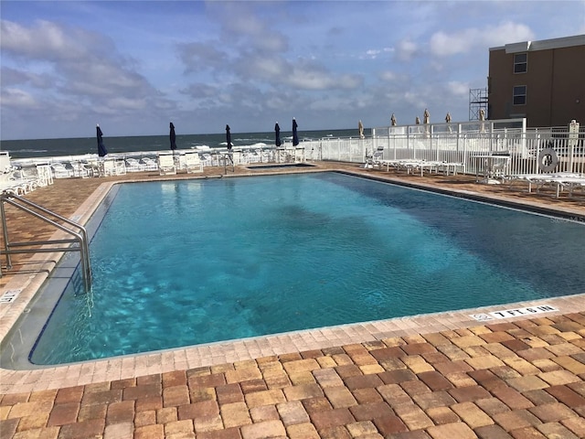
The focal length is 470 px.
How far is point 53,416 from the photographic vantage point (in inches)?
98.5

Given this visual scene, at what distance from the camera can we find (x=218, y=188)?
14.1 metres

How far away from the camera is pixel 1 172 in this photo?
12484 mm

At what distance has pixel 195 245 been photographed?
738 centimetres

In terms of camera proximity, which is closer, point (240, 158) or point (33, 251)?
point (33, 251)

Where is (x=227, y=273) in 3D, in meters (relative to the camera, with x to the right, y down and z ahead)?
(-0.83, 0.69, 5.99)

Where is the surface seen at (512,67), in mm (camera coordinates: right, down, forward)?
(11993, -8303, 25734)

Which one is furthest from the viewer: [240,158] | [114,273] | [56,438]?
[240,158]

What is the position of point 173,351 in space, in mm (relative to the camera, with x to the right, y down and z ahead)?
(-830, 919, 3283)

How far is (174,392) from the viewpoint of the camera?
2.71m

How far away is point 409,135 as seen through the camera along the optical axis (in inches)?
656

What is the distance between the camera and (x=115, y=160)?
20.1 m

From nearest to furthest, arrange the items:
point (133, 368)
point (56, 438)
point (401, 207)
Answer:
point (56, 438), point (133, 368), point (401, 207)

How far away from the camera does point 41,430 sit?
2.38 metres

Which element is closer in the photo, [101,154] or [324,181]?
[324,181]

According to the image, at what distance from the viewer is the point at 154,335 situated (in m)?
4.29

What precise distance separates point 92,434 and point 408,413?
5.23 feet

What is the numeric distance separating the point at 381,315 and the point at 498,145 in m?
10.4

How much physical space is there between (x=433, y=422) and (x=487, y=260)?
4.15 metres

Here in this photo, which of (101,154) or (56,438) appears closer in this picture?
(56,438)

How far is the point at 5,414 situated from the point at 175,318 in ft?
7.05

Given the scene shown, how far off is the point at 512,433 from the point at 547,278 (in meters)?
3.53

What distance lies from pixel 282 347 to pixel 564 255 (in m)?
4.57
